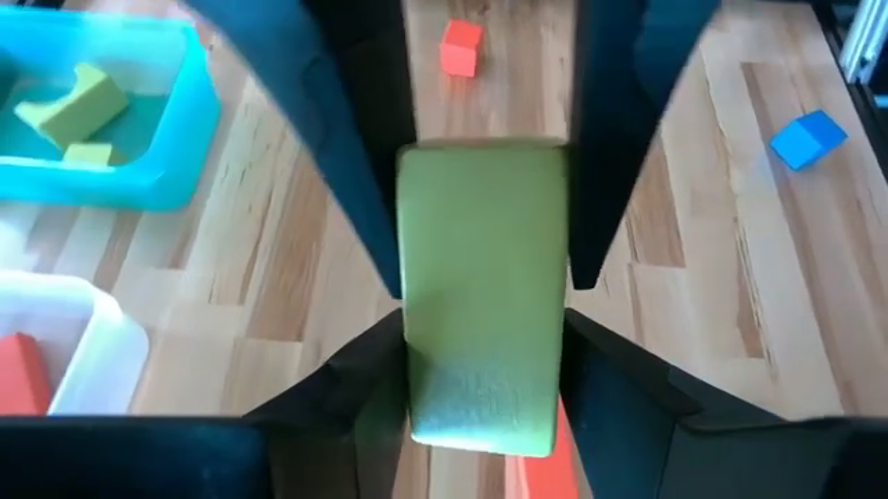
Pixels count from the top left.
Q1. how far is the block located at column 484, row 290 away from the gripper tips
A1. 0.034m

